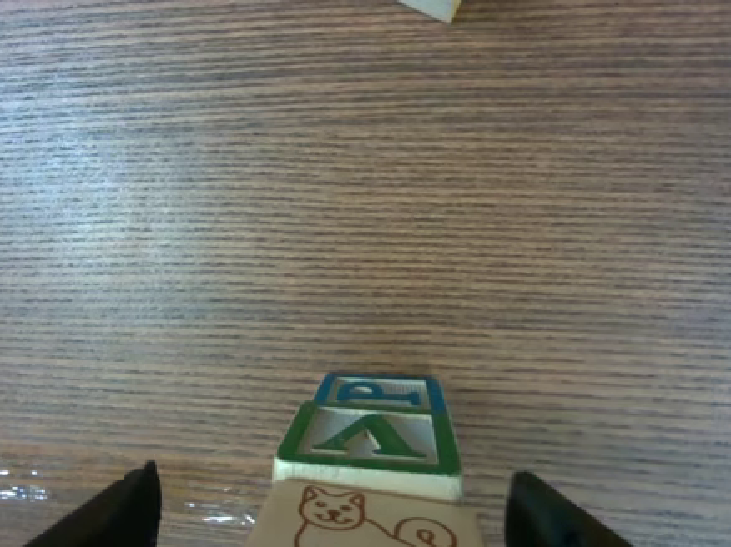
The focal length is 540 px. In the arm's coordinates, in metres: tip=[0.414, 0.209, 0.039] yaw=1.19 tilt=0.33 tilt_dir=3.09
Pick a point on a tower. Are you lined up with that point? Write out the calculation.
Tower: at (369, 449)
Spot straight below the gripper: (330, 497)
Error right in the picture ≈ 0.006 m
Error up in the picture ≈ 0.009 m
Picture right, in the arm's axes = (cos(yaw), sin(yaw)) = (cos(1.19), sin(1.19)) = (0.372, 0.928)
Picture up, in the arm's axes = (-sin(yaw), cos(yaw)) = (-0.928, 0.372)
Move = error right * picture right + error up * picture up = 0.006 * (0.372, 0.928) + 0.009 * (-0.928, 0.372) = (-0.006, 0.009) m
New position = tip + move = (0.414, 0.209) + (-0.006, 0.009) = (0.408, 0.218) m
Length of the move = sqrt((-0.006)^2 + 0.009^2) = 0.011 m
Lined up (within 0.02 m)? 0.011 < 0.02, so yes
